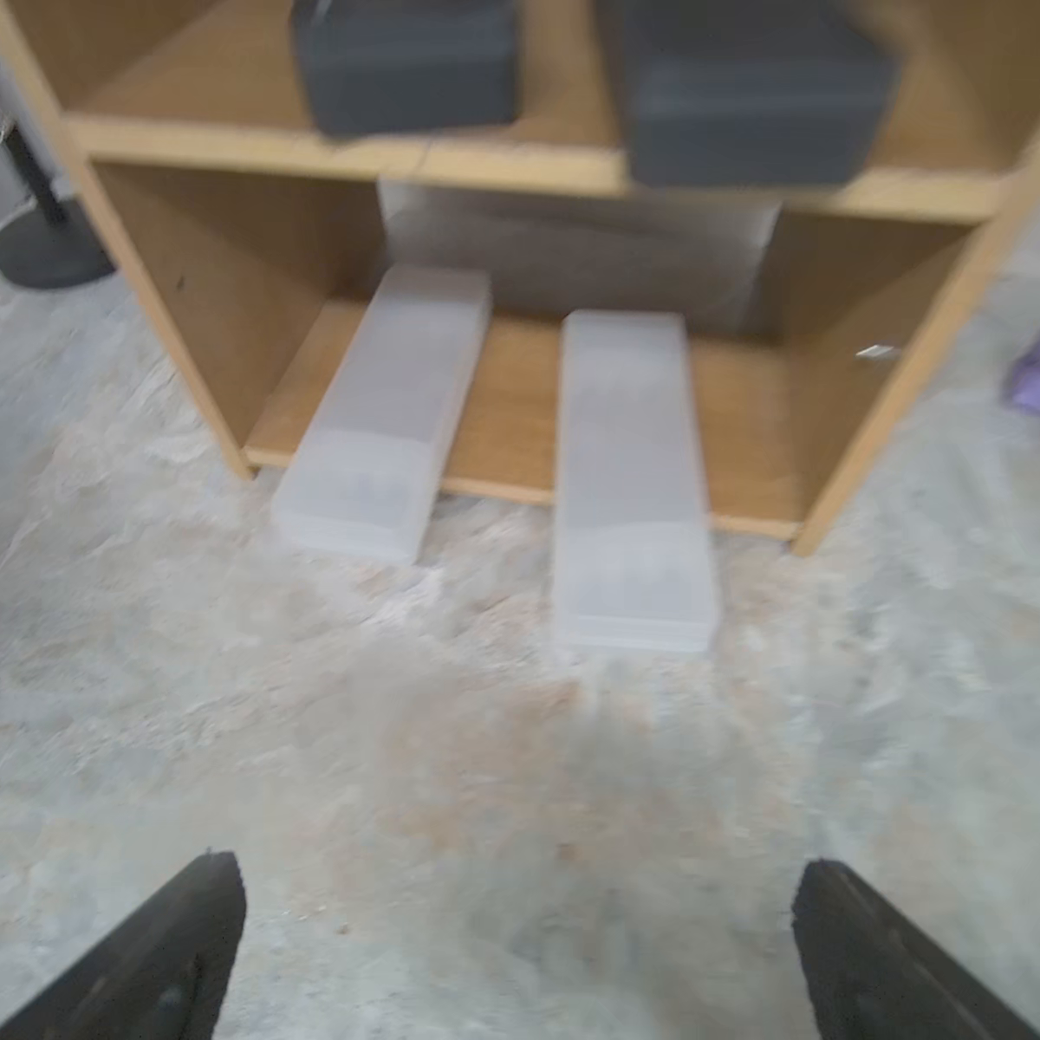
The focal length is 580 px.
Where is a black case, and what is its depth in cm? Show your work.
Location: (405, 67)
Edge pixels: (298, 68), (517, 68)
Size in pixels = 517 - 298 = 219 px
Physical size ~ 6.2 cm
Distance from the camera = focal length * physical size / size in pixels = 580 * 6.2 / 219 = 16.4 cm
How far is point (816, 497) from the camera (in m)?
0.282
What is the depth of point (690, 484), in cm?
27.7
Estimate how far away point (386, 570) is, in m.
0.310
